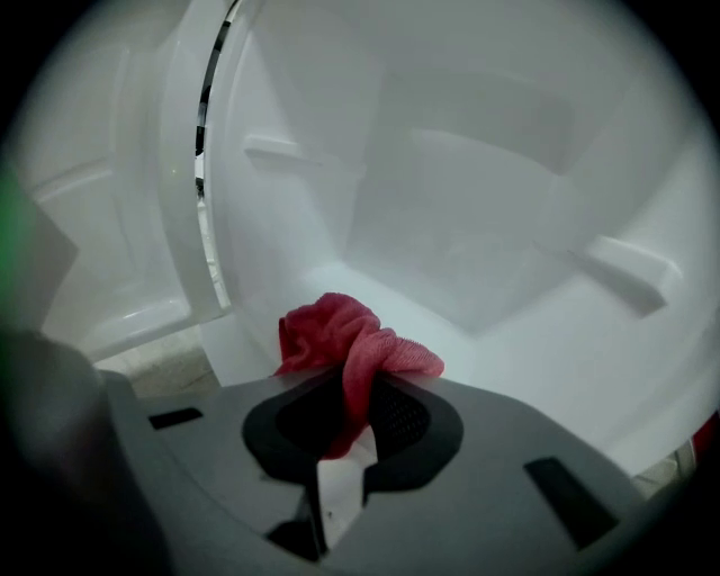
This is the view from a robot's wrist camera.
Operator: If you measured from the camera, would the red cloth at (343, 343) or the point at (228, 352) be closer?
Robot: red cloth at (343, 343)
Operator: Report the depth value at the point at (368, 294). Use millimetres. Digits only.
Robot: 231
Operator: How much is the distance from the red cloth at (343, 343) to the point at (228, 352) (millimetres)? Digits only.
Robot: 124
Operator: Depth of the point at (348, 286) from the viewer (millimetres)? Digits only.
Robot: 232
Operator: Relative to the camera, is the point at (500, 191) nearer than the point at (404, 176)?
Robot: Yes.
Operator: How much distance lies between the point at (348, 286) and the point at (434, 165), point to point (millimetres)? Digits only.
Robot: 177
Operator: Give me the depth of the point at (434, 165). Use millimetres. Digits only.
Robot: 146
